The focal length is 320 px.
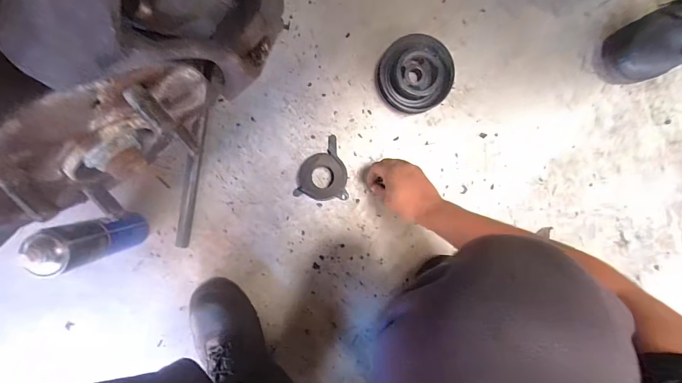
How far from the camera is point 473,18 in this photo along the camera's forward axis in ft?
1.982

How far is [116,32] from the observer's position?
112mm

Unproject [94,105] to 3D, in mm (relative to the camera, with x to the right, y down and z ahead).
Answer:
(-120, -42, 155)

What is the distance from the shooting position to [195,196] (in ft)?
1.989

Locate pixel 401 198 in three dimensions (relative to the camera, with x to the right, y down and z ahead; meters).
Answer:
(0.095, 0.011, 0.497)

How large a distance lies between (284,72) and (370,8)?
7.82 inches

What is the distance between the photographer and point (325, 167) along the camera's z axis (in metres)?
0.606

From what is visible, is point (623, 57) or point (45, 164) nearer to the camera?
point (45, 164)

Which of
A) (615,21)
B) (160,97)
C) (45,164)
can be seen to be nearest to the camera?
(45,164)

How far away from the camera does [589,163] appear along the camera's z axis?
2.110 feet

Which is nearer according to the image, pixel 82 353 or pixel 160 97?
pixel 160 97

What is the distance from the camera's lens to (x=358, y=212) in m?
0.625

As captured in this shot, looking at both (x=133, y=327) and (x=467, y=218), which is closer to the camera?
(x=467, y=218)

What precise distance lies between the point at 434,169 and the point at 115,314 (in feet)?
2.241

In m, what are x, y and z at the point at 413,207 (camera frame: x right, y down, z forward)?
(0.112, 0.025, 0.488)

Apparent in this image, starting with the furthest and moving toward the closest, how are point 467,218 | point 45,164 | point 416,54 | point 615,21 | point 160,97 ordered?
1. point 615,21
2. point 416,54
3. point 467,218
4. point 160,97
5. point 45,164

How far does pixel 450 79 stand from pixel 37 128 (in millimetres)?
570

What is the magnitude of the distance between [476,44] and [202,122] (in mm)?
536

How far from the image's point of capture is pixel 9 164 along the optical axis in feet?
0.476

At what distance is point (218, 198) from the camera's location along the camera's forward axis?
61.1 cm

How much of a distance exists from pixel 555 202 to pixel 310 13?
60.9 centimetres

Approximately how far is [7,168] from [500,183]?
67.5 cm

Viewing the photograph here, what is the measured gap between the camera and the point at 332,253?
24.83 inches
